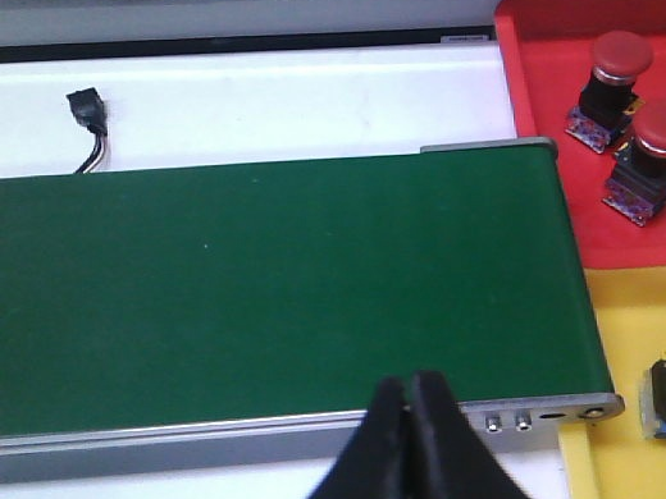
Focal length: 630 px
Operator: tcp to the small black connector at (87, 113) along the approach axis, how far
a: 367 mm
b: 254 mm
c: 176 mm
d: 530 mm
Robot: a
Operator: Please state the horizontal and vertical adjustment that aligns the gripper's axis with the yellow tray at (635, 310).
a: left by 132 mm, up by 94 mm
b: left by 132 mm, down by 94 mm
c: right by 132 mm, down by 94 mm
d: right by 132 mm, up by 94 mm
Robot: c
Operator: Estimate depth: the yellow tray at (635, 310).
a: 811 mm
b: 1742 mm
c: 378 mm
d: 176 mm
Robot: c
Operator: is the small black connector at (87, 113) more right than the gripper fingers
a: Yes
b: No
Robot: b
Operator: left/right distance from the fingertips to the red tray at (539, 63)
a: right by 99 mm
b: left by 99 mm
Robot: a
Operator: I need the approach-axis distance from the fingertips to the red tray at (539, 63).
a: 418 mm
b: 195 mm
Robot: a
